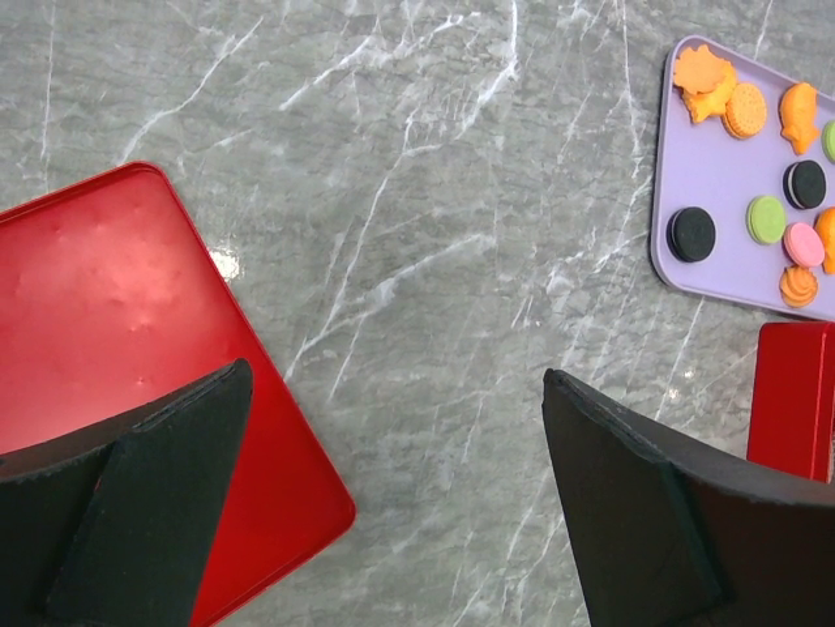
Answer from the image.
Operator: Need the left-right offset of the tray at (710, 157) wrt the fingertips.
Options: 263 millimetres to the right | 263 millimetres to the left
Robot: 263 millimetres to the right
Operator: The gripper must shift which way to line up with the lid at (105, 302), left or right?
Options: right | left
Robot: left
Operator: Is the tray at (710, 157) still farther away than 100 millimetres along the line the tool tip is pointing?
Options: No | Yes
Robot: Yes
